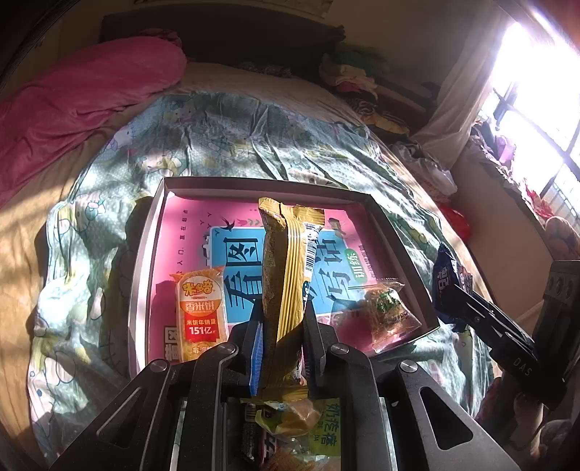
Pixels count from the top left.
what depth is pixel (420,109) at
roughly 51.3 inches
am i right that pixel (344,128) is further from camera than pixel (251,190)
yes
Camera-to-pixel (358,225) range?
roughly 12.3 inches
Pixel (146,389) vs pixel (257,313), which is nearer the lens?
pixel (146,389)
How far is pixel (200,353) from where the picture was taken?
roughly 5.5 inches
